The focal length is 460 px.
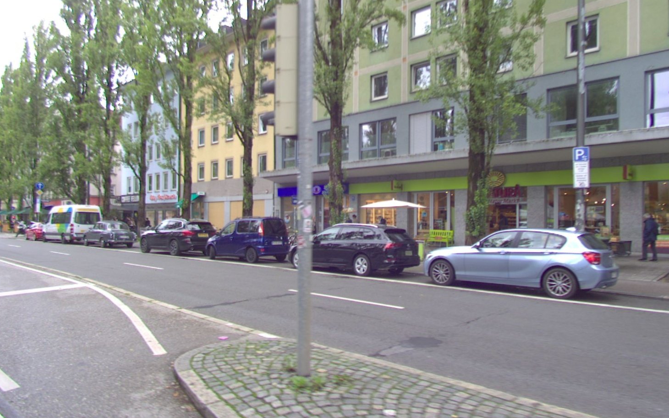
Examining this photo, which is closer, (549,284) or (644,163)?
(549,284)

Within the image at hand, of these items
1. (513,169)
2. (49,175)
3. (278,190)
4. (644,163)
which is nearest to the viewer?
(644,163)

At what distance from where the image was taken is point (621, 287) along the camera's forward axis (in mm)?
9866

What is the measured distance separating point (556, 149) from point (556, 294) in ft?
35.4

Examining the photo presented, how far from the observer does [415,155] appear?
2260 cm

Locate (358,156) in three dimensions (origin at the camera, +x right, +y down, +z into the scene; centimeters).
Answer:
(143, -309, 2759)

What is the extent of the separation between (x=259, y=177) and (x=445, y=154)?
17.2 m

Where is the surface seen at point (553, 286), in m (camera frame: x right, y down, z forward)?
(4.47, 1.53, 9.26)

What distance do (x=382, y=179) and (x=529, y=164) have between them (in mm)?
8370

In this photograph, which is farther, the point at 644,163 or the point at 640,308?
the point at 644,163

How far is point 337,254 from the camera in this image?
13.5 metres

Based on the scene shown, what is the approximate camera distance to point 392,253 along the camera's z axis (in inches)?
489

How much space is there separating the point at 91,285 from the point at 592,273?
10366mm

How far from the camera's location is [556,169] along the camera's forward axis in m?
19.6

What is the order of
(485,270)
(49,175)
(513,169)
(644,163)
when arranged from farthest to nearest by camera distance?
1. (49,175)
2. (513,169)
3. (644,163)
4. (485,270)

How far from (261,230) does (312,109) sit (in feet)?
43.5

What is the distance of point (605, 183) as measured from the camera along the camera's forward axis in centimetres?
1844

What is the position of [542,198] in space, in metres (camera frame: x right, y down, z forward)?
(9.15, -0.46, 20.01)

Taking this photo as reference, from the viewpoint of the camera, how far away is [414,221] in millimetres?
24897

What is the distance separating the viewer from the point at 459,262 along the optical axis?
10698 mm

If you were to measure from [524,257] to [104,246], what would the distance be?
23.9 metres

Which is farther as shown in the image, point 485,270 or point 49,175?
point 49,175

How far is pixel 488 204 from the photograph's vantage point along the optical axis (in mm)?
15889
